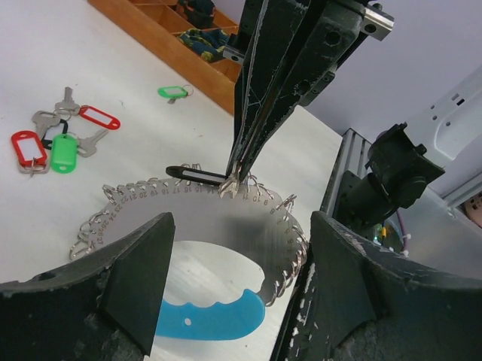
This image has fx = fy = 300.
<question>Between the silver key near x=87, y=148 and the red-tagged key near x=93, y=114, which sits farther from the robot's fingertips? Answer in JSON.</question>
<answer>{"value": "red-tagged key"}</answer>
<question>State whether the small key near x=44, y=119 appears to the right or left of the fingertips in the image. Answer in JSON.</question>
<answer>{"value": "left"}</answer>
